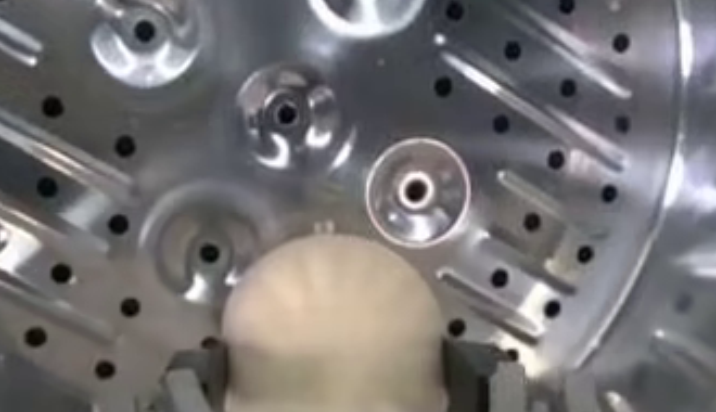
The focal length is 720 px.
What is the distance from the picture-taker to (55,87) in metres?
0.212

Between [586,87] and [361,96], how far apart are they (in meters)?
0.082

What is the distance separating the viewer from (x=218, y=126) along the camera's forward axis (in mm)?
226

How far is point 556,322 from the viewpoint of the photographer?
0.870 feet

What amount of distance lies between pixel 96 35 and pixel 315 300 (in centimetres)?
10.7

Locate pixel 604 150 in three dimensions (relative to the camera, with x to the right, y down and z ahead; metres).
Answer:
(0.087, -0.020, 0.259)

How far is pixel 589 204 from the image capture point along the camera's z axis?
261mm

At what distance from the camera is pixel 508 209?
0.255 metres

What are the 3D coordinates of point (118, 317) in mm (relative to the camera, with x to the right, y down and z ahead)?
(-78, 36, 229)

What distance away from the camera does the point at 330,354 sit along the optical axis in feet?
0.752

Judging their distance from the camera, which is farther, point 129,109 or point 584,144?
point 584,144

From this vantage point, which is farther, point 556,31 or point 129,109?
point 556,31

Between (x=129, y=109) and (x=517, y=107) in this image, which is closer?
(x=129, y=109)

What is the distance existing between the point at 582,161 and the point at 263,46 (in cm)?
12.0

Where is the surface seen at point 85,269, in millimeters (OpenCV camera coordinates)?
(-87, 20, 224)

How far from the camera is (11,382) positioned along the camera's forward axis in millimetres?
223

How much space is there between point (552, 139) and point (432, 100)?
4.7 cm

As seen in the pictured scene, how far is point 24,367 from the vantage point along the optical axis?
22.4 cm

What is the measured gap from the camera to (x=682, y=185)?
25.8 cm

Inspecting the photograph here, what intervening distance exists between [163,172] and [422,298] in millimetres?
93
